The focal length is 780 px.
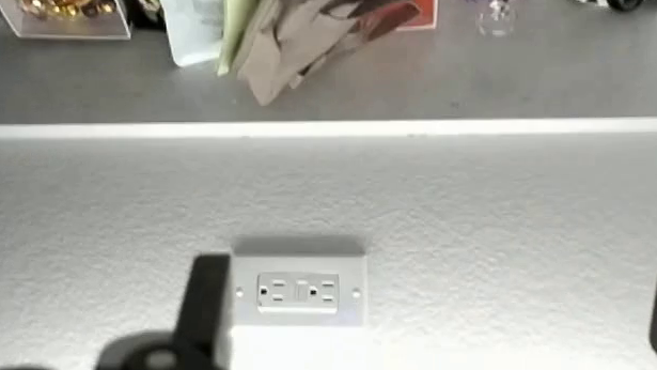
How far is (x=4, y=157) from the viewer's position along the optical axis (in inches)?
27.52

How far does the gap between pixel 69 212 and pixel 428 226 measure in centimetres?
31.3

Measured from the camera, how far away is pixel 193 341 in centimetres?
12.3

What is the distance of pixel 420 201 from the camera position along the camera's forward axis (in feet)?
2.245

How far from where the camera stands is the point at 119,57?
2.381 ft

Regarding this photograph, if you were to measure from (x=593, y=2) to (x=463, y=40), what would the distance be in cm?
12.5

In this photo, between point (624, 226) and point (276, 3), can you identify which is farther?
point (624, 226)

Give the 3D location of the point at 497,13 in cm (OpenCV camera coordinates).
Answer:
(15.0, -15.3, 71.1)

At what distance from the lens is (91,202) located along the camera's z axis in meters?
0.683

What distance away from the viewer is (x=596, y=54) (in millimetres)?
730

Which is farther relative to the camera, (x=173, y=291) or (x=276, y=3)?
(x=173, y=291)

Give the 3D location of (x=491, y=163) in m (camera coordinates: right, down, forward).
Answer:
(0.143, -0.019, 0.698)

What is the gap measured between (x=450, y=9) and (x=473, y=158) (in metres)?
0.150

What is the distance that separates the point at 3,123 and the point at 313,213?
293 mm

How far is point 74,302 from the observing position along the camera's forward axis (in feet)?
2.131

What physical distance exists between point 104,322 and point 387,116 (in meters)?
0.302

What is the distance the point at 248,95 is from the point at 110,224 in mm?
168

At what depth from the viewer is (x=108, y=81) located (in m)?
0.716

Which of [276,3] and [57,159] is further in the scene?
[57,159]

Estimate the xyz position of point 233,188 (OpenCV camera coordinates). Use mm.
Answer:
(-84, 3, 689)

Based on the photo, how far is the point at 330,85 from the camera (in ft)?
2.337
